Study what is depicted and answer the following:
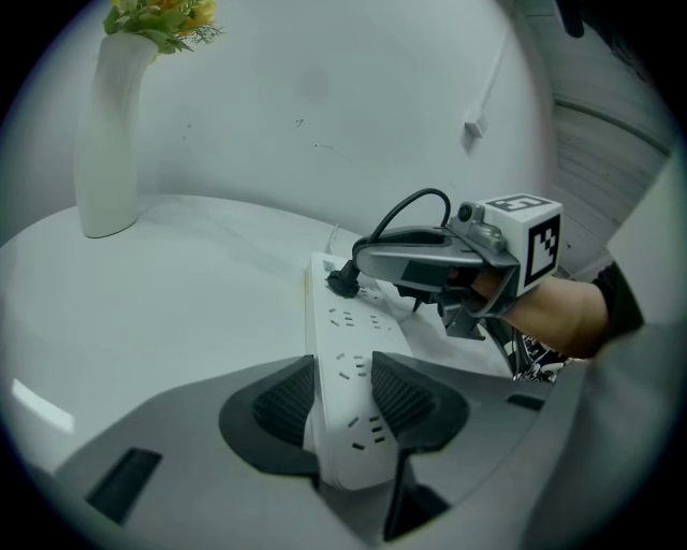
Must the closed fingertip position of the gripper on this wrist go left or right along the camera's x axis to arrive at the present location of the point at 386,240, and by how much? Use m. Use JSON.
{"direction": "right", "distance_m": 0.037}

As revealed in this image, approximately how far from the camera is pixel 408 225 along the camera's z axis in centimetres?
58.3

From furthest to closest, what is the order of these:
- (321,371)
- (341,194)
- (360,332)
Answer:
1. (341,194)
2. (360,332)
3. (321,371)

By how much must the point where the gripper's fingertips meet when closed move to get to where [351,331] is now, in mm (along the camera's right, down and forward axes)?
(-1, -9, 12)

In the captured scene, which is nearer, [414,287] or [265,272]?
[414,287]

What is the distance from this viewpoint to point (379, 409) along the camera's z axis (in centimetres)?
8.7

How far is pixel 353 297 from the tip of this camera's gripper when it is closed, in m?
0.047

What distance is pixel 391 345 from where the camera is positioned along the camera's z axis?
125 millimetres

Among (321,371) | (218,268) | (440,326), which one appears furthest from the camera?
(440,326)

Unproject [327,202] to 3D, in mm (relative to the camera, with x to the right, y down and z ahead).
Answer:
(-40, -203, 430)

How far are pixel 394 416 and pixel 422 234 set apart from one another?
157 mm

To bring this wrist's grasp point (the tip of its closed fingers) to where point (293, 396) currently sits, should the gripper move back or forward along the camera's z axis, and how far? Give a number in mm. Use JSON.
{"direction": "back", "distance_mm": 41}

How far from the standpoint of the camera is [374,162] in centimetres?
40.0

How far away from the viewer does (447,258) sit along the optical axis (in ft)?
0.357

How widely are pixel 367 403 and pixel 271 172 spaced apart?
44.9 cm

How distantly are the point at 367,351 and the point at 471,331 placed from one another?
0.138m

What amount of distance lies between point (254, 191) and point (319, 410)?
43.8cm

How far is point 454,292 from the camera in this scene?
0.153m

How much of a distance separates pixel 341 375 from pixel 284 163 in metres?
0.429

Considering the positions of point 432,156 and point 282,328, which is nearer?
point 282,328

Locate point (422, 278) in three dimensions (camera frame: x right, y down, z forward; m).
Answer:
(0.064, 0.003, 0.123)

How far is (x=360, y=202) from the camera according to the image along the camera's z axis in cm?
46.4

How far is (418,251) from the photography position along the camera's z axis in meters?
0.118

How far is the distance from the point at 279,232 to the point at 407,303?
0.257 meters

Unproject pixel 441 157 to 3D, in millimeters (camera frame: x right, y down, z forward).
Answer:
(350, -416, 445)

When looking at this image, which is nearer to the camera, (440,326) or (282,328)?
(282,328)

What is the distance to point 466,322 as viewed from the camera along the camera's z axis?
15.0 cm
